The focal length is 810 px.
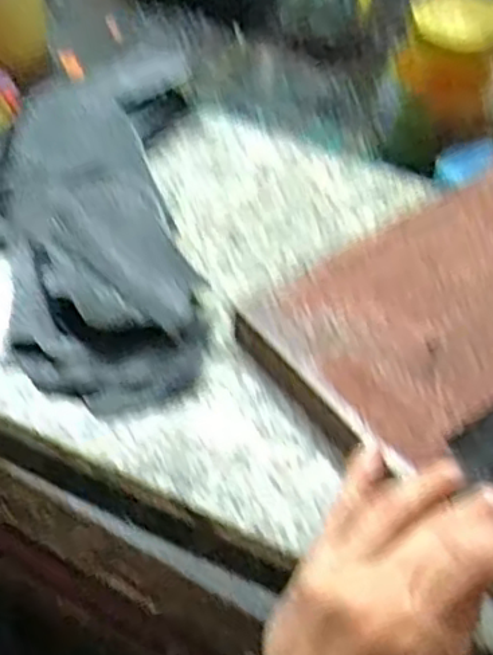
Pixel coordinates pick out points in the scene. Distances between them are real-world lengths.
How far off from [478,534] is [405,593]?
3.6cm

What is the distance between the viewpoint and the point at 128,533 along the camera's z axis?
381 mm

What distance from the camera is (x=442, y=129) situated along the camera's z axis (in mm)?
550

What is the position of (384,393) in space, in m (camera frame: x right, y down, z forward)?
(0.067, 0.033, 0.397)

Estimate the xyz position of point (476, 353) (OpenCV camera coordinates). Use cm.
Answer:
(11.4, 1.5, 41.7)

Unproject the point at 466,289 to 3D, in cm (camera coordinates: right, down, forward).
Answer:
(11.6, -1.8, 44.7)

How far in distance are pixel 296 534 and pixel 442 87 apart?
0.312 metres

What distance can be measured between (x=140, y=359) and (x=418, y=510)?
0.536 feet

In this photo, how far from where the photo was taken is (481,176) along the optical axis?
0.511 meters

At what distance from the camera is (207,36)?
661 millimetres

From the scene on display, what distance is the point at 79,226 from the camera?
462 mm

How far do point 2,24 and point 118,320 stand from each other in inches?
11.27

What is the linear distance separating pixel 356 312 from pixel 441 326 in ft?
0.142

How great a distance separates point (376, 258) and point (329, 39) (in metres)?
0.254

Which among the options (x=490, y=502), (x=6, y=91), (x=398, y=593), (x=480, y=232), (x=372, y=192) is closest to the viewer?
(x=398, y=593)

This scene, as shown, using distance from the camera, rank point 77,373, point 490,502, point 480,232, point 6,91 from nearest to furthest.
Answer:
point 490,502 < point 77,373 < point 480,232 < point 6,91

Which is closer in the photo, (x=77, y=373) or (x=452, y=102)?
(x=77, y=373)

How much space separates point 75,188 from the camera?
479 mm

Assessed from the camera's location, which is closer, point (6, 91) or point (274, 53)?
point (6, 91)

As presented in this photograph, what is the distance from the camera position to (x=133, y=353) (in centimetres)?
42.0

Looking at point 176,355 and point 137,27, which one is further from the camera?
point 137,27

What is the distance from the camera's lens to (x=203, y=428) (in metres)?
0.401

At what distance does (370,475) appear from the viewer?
13.84 inches
